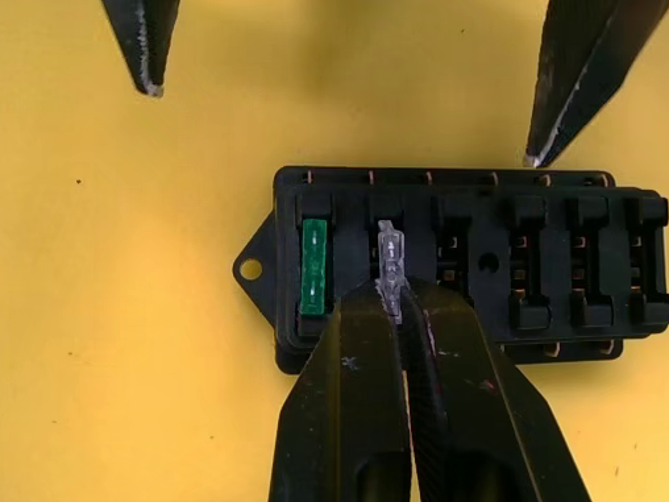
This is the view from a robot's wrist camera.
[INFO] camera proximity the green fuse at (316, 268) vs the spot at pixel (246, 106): green fuse at (316, 268)
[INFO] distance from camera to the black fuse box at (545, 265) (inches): 5
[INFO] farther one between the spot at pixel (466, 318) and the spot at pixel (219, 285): spot at pixel (219, 285)
